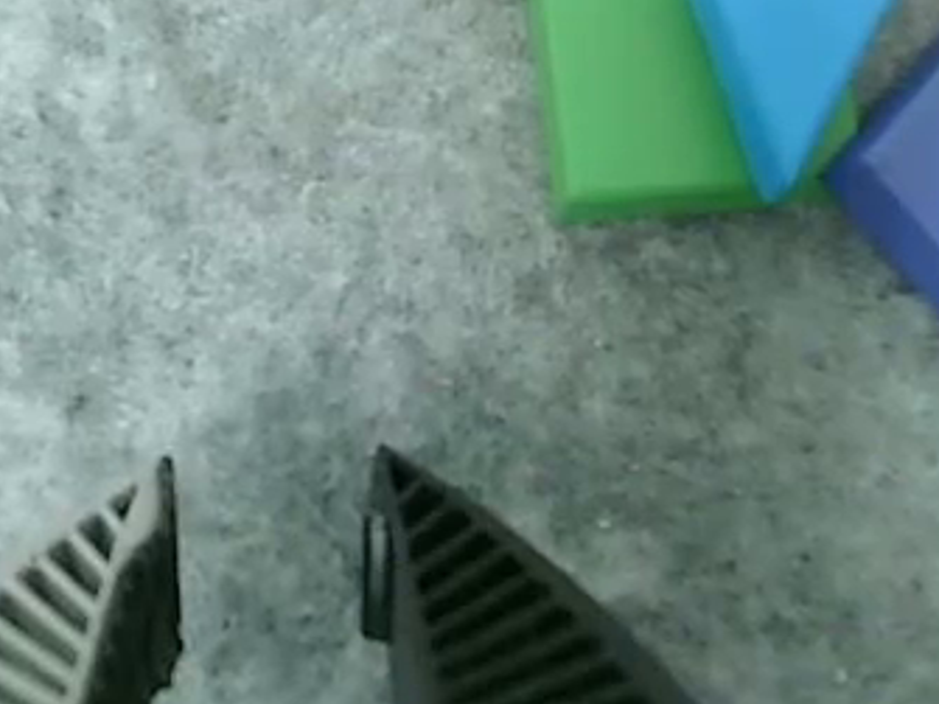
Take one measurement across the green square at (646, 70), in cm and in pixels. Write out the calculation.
Actual size ≈ 1.9 cm
Opposite edges: (541, 84), (710, 62)
Apparent size = √((710 - 541)² + (84 - 62)²) = 170 px
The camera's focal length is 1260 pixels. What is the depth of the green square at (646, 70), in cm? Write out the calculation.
Depth = focal length × actual size / apparent size = 1260 × 1.9 / 170 = 14.1 cm
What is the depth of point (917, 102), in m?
0.144
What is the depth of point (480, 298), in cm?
14.8
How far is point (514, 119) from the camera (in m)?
0.153
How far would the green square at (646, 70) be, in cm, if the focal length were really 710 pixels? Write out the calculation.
Depth = focal length × actual size / apparent size = 710 × 1.9 / 170 = 7.9 cm
